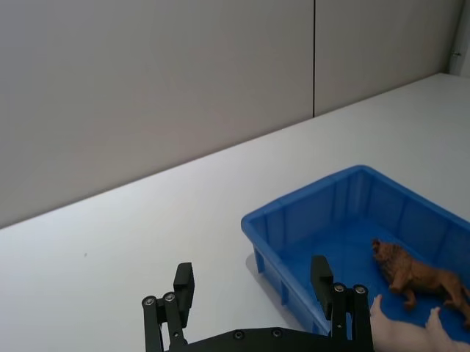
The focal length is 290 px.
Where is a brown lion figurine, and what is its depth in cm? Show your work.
Position in the image: (407, 274)
Endpoints: (408, 309), (430, 266)
Apparent span = sqrt((430 - 408)**2 + (309 - 266)**2) = 48 px
True span ~ 4.7 cm
Distance from the camera = focal length * true span / apparent span = 290 * 4.7 / 48 = 28.4 cm
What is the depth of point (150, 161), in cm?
51.3
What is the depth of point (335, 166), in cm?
48.1
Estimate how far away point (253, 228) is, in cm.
28.6
